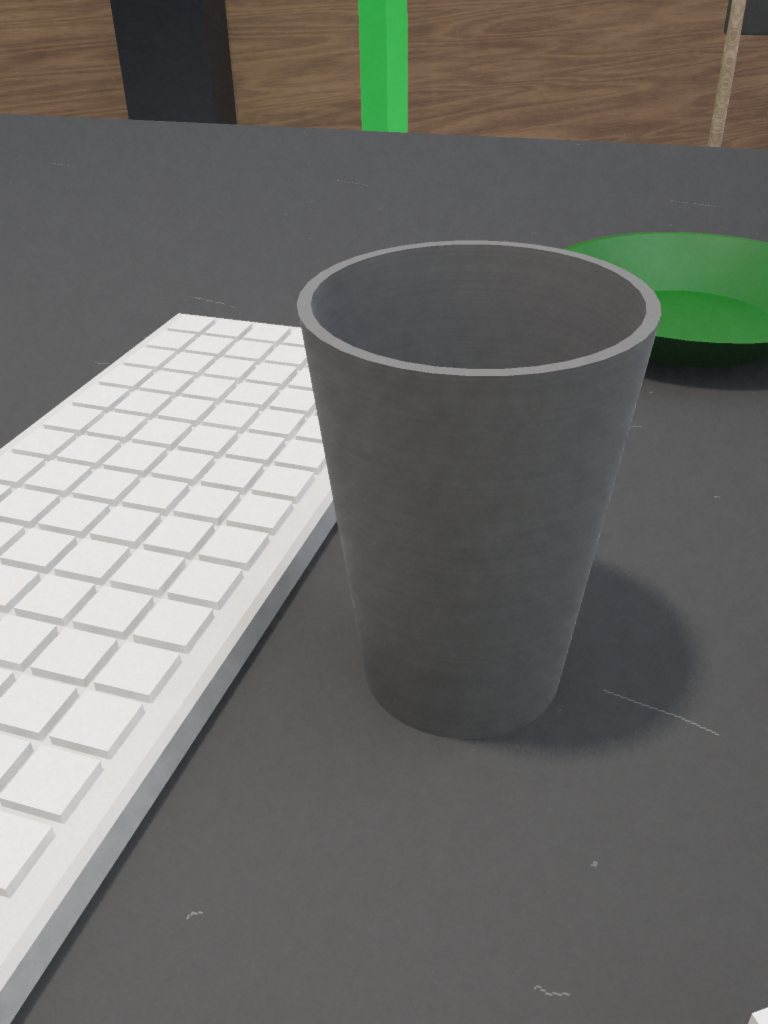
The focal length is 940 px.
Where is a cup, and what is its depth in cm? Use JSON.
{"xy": [472, 461], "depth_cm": 18.5}
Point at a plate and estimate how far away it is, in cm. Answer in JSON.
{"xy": [698, 293], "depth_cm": 48.7}
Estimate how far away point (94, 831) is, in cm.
20.5
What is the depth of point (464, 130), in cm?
294.7
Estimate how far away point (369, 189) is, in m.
0.676
